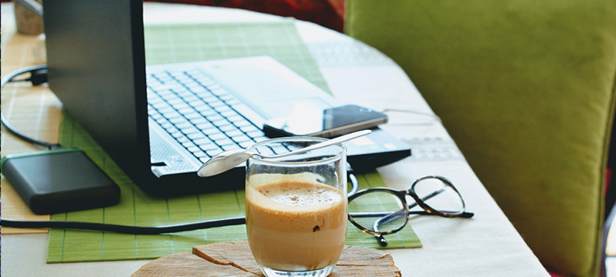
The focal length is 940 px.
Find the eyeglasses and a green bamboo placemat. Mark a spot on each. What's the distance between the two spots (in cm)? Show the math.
Eyeglasses: at (396, 205), depth ≈ 86.9 cm
Green bamboo placemat: at (198, 202), depth ≈ 85.9 cm
Difference in the image plane ≈ 18.3 cm
Depth difference = 86.9 − 85.9 = 1.0 cm
Total distance = √(difference in the image plane² + depth difference²) = √(18.3² + 1.0²) = 18.3 cm
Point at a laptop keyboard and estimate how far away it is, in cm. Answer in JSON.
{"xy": [199, 114], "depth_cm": 98.6}
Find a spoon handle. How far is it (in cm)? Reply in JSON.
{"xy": [321, 144], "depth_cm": 70.7}
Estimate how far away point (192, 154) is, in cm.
88.6
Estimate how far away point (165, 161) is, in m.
0.867
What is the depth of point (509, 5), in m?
1.320
